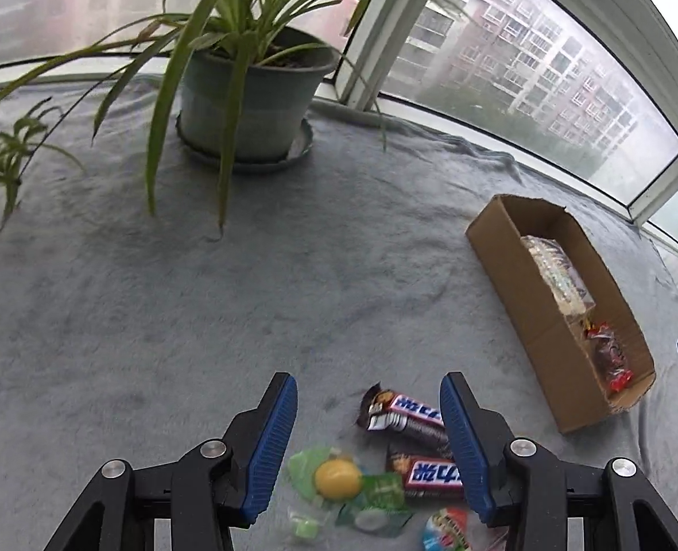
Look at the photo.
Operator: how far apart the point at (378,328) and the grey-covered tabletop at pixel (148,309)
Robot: About 17.1 centimeters.
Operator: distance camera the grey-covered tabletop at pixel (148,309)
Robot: The grey-covered tabletop at pixel (148,309) sits about 21.6 centimeters away.
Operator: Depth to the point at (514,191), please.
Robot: The camera is 51.4 centimeters from the point at (514,191).
